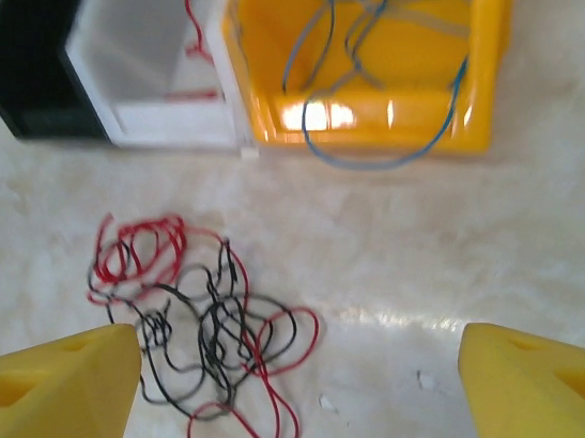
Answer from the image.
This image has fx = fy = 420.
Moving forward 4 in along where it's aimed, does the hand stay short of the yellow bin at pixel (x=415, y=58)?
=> Yes
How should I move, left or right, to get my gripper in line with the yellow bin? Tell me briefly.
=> My answer: right.
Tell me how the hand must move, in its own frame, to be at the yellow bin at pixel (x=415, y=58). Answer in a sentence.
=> Move the gripper 2.6 in to the right, 1.4 in up and 6.9 in forward.
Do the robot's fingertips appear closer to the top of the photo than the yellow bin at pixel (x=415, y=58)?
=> No.
